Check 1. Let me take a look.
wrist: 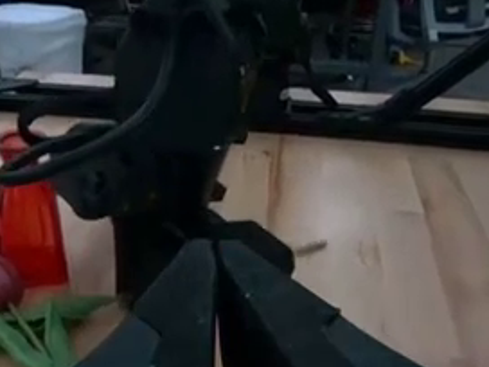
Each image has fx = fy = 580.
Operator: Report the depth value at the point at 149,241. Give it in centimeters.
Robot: 35
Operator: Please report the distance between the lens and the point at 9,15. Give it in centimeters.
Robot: 236
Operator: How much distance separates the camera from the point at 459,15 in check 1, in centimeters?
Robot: 309
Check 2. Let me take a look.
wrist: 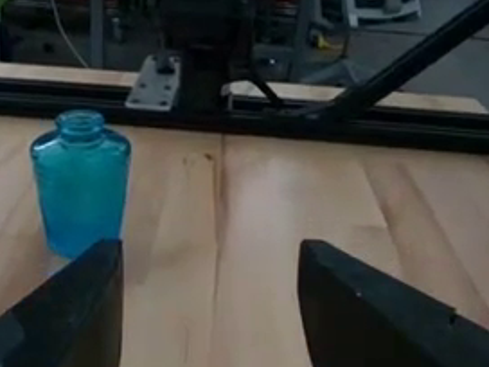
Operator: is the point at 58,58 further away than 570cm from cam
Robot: no
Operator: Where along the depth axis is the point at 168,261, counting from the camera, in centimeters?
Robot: 42
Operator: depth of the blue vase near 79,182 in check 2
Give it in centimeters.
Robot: 38
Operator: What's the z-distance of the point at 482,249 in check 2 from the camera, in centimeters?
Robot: 48
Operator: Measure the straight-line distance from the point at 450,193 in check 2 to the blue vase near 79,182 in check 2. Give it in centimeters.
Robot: 34
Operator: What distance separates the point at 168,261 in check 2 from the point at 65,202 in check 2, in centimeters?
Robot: 8
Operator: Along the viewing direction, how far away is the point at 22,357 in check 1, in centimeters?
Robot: 34
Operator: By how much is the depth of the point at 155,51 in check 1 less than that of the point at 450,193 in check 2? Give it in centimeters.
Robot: 30
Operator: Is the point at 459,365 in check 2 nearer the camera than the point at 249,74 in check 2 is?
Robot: yes
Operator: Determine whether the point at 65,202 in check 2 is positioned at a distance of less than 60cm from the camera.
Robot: yes
